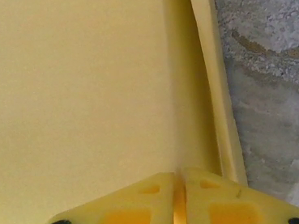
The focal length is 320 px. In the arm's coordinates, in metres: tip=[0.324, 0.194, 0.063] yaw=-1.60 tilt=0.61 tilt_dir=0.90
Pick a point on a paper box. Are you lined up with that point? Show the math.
Paper box: pixel (54, 99)
Going straight down, the gripper lands at: (208, 162)
Gap right in the picture ≈ -0.058 m
Gap up in the picture ≈ 0.020 m
Picture right, in the arm's axes = (cos(yaw), sin(yaw)) = (cos(-1.60), sin(-1.60)) = (-0.029, -1.000)
Picture up, in the arm's axes = (-sin(yaw), cos(yaw)) = (1.000, -0.029)
Move = gap right * picture right + gap up * picture up = -0.058 * (-0.029, -1.000) + 0.020 * (1.000, -0.029) = (0.022, 0.057) m
New position = tip + move = (0.324, 0.194) + (0.022, 0.057) = (0.346, 0.251) m
Length of the move = sqrt(0.022^2 + 0.057^2) = 0.061 m
Lined up (within 0.02 m)? 0.061 >= 0.02, so no
